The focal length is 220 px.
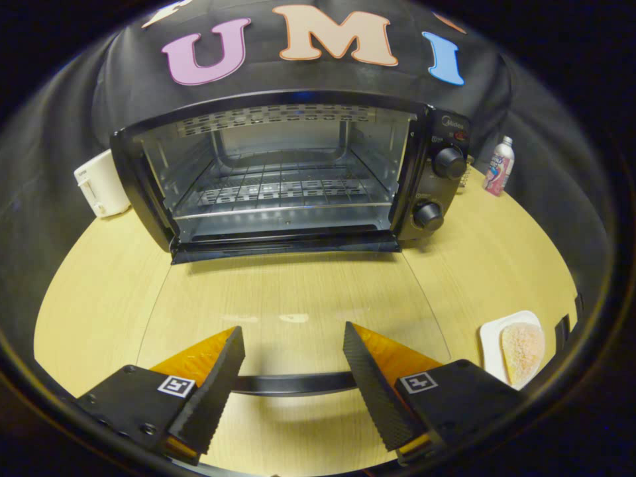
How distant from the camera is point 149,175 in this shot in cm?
15.1

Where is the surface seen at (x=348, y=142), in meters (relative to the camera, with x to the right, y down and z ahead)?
(0.060, -0.203, 0.363)

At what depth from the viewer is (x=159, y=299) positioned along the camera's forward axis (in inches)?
8.11

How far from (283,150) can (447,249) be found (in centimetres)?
34.2

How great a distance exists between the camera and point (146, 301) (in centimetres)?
20.0

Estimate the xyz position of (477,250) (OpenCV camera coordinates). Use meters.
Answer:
(0.269, 0.018, 0.290)

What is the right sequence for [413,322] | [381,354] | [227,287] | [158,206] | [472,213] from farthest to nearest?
1. [472,213]
2. [227,287]
3. [413,322]
4. [158,206]
5. [381,354]

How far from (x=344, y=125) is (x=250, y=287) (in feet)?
1.150

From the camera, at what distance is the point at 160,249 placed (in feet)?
0.879

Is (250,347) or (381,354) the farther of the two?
(250,347)

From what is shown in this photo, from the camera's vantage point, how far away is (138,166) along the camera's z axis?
5.37 inches

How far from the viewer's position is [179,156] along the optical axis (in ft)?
0.664

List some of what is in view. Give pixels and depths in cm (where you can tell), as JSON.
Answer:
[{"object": "boxy black toaster oven", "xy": [293, 173], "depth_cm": 34.7}, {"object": "pale wood-grain table", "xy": [95, 298]}]

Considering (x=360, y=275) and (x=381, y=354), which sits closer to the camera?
(x=381, y=354)

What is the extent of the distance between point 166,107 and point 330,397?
1.065ft

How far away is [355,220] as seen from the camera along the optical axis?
0.270m

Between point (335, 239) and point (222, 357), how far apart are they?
0.617 feet

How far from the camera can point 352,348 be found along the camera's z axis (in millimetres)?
125
